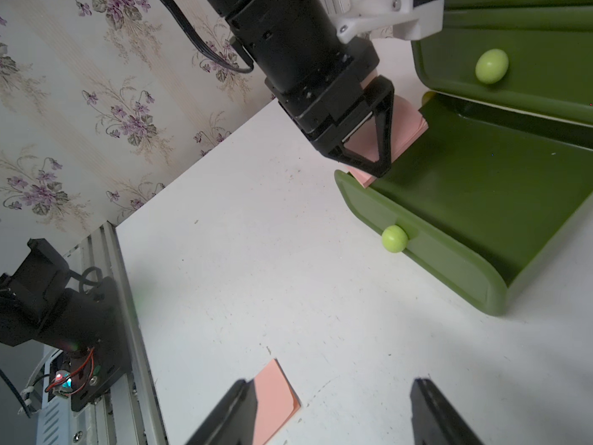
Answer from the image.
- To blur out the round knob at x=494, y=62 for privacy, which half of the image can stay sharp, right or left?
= left
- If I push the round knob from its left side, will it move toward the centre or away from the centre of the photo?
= away from the centre
